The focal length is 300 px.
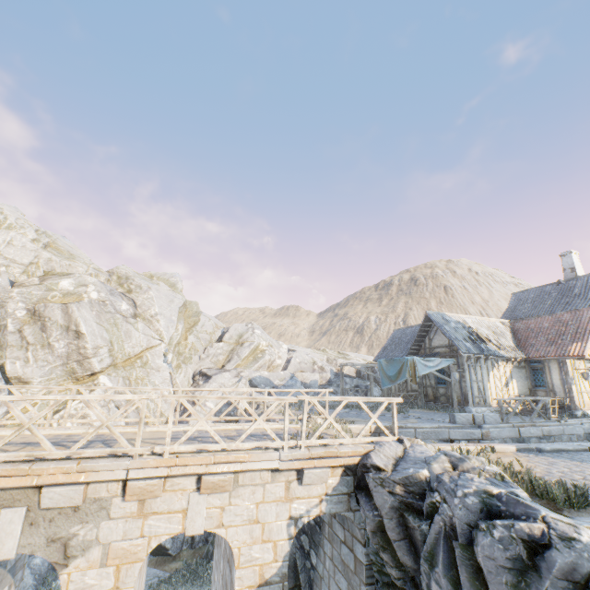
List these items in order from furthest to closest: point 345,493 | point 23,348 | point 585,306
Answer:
1. point 585,306
2. point 23,348
3. point 345,493

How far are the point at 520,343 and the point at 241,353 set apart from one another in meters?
21.6

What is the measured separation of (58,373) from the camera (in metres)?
18.6

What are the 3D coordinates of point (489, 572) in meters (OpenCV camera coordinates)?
(2.56, 3.67, 3.89)

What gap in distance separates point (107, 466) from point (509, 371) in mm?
21803

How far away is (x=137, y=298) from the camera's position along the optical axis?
86.7 feet

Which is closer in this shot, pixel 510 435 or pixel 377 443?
pixel 377 443

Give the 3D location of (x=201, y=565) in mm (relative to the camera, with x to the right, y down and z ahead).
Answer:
(-4042, 11687, 12742)

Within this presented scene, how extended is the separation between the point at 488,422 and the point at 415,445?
23.1ft

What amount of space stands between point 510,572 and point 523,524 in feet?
1.99

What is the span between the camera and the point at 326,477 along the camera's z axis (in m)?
6.89

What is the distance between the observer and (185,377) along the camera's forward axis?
2408 cm

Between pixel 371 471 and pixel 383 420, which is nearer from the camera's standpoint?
pixel 371 471

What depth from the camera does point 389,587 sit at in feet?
21.2

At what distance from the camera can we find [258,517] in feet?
21.0

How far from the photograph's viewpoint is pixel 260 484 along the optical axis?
21.5 feet

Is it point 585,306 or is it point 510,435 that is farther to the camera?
point 585,306

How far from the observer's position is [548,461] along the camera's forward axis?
7.11 metres

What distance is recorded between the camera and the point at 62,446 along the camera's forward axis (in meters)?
6.86

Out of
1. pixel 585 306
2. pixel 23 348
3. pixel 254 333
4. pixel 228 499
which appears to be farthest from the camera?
pixel 254 333

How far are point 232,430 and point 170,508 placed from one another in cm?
363

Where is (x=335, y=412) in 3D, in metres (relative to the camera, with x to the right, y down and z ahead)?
(0.99, 2.91, 7.30)

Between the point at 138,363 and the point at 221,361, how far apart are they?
6989 mm
